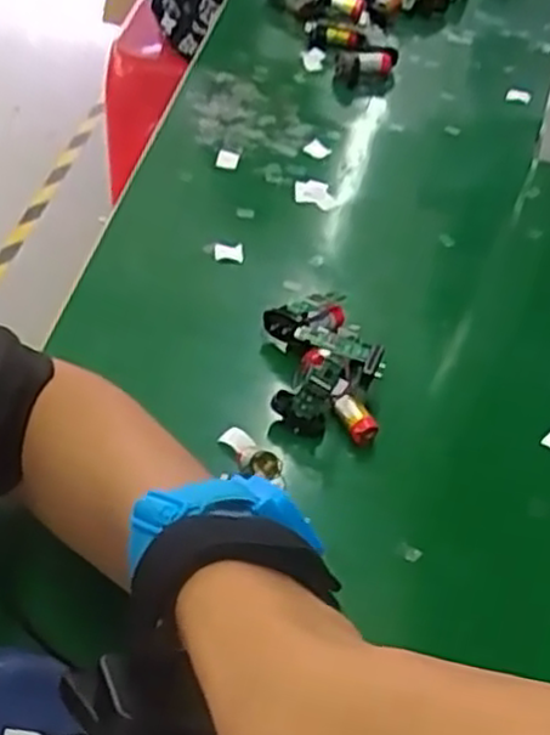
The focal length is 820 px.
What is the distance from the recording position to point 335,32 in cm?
84.2

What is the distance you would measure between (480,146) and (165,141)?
25.9 centimetres

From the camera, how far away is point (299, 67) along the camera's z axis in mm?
800

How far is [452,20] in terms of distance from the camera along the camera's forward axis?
0.921 metres

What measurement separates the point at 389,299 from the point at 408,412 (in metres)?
0.099

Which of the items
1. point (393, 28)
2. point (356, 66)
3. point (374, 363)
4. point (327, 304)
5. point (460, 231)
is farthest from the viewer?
point (393, 28)

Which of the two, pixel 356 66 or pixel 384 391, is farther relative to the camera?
pixel 356 66

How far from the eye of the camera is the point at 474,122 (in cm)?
75.7

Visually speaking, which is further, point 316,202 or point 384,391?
point 316,202

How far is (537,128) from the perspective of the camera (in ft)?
2.503

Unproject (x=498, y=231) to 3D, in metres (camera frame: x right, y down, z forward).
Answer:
(0.171, -0.099, 0.646)

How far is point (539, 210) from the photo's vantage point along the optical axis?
0.661 metres

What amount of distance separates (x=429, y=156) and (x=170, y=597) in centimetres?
56.1

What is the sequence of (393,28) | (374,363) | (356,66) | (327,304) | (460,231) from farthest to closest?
1. (393,28)
2. (356,66)
3. (460,231)
4. (327,304)
5. (374,363)

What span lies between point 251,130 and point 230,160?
5.0 centimetres

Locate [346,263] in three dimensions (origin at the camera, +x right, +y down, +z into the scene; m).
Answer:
(0.053, -0.070, 0.610)

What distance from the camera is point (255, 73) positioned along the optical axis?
0.782 m

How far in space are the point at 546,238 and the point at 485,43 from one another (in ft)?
1.084

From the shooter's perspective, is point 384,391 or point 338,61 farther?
point 338,61

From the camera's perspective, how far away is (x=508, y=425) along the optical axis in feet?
1.638

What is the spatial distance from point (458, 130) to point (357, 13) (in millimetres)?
185

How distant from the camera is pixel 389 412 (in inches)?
20.37

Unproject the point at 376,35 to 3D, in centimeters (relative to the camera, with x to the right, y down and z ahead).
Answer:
(10.0, -30.1, 84.4)
